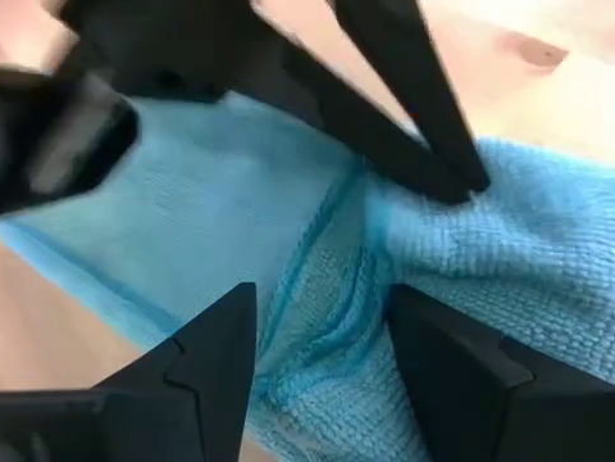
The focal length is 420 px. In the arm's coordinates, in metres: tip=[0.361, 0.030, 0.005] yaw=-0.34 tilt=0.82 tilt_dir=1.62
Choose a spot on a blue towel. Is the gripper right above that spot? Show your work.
Blue towel: at (240, 199)
Where the gripper would land: (336, 302)
Error right in the picture ≈ -0.035 m
Error up in the picture ≈ 0.040 m
Picture right, in the arm's axes = (cos(yaw), sin(yaw)) = (cos(-0.34), sin(-0.34)) = (0.943, -0.333)
Picture up, in the arm's axes = (-sin(yaw), cos(yaw)) = (0.333, 0.943)
Move = error right × picture right + error up × picture up = -0.035 × (0.943, -0.333) + 0.040 × (0.333, 0.943) = (-0.020, 0.049) m
Goal = tip + move = (0.361, 0.030) + (-0.020, 0.049) = (0.341, 0.079) m
Length of the move = √((-0.020)² + 0.049²) = 0.053 m
Lined up (within 0.02 m)? 0.053 ≥ 0.02, so no
